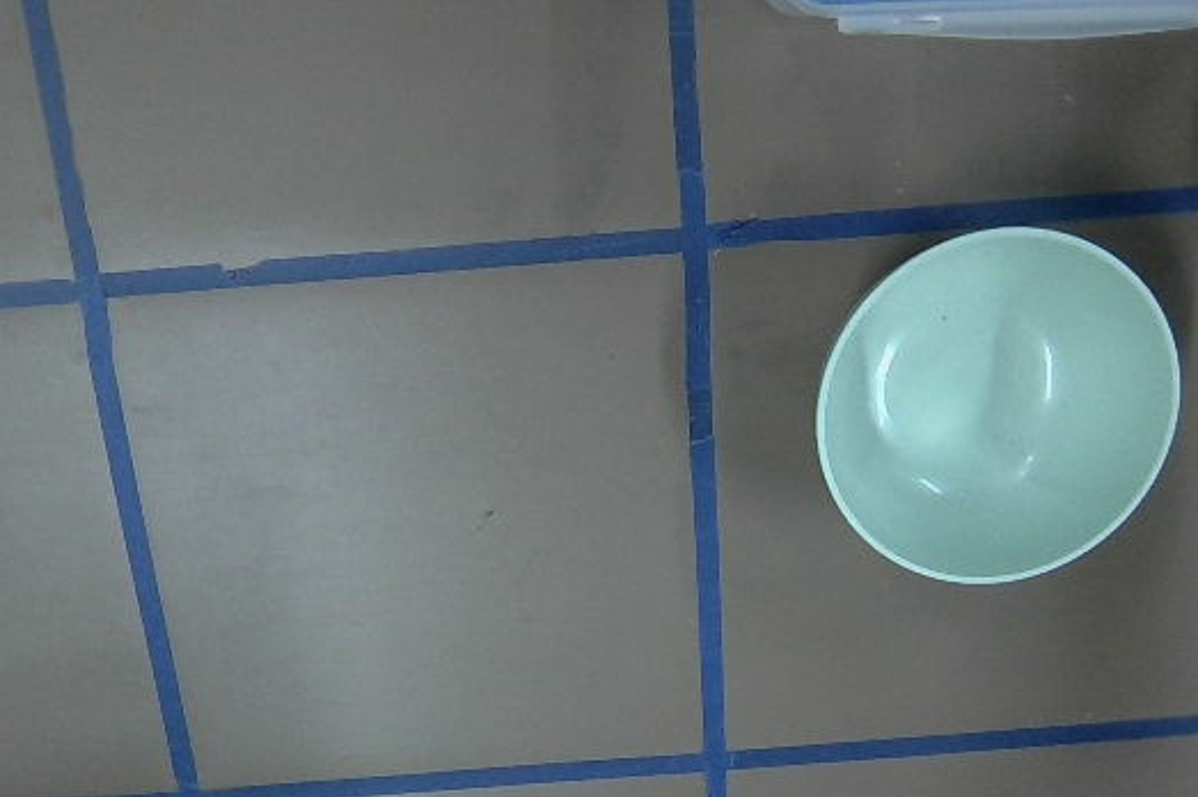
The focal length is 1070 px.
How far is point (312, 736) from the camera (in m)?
0.49
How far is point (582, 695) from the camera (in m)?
0.49
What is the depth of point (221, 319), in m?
0.43
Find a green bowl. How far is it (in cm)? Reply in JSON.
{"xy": [997, 408], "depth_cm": 44.6}
